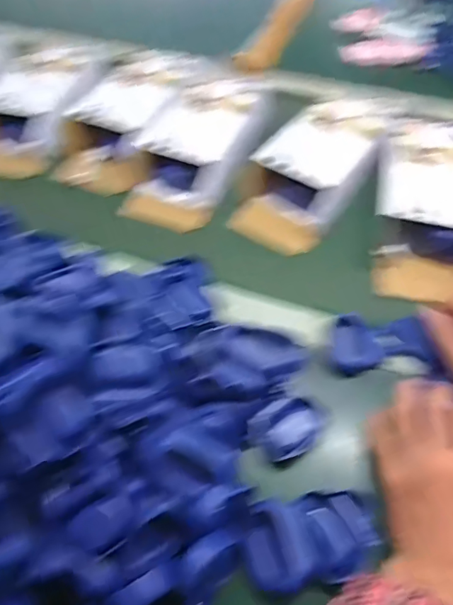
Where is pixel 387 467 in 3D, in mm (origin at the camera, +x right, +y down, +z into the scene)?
(126, 129, 366)

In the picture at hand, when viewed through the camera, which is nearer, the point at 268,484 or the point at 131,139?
the point at 268,484

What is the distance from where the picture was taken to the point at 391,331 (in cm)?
45.2

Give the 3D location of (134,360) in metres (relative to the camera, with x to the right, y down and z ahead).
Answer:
(-0.071, 0.045, 0.361)

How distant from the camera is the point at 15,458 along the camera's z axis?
12.98 inches

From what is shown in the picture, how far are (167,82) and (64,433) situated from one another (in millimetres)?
508

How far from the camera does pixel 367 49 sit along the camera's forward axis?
0.775 m

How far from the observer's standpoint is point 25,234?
0.467m

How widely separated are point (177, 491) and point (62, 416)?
0.099 meters

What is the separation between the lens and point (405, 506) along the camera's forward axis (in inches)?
13.31

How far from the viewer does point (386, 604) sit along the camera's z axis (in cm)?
27.3

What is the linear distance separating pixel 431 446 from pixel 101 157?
0.489 m

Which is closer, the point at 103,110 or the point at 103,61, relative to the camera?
the point at 103,110

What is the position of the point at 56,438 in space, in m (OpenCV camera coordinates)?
(-0.117, 0.093, 0.321)

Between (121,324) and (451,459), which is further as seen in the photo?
(121,324)

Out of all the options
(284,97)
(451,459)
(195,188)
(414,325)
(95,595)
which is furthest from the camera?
(284,97)

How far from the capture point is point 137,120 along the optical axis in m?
0.594

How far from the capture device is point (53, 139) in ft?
1.998

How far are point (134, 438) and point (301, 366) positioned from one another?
165mm

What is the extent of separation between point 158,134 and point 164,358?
33.2cm

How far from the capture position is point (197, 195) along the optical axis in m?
0.557

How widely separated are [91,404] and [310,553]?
0.190 metres

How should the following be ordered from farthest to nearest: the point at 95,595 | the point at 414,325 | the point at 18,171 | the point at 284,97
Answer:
the point at 284,97 → the point at 18,171 → the point at 414,325 → the point at 95,595
